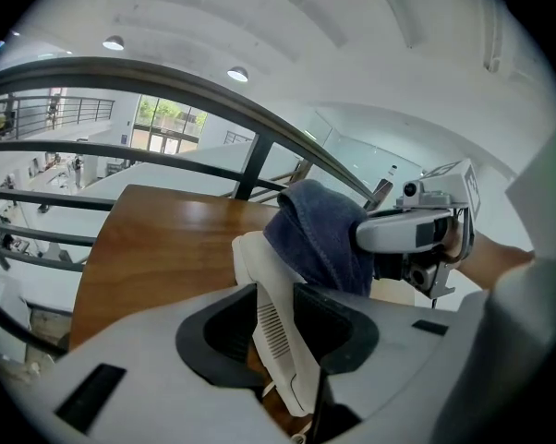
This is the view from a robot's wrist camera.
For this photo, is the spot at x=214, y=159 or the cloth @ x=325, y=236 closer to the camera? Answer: cloth @ x=325, y=236
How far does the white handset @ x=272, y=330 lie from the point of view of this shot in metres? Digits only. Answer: 0.11
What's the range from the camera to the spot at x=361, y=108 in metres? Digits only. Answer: 2.11
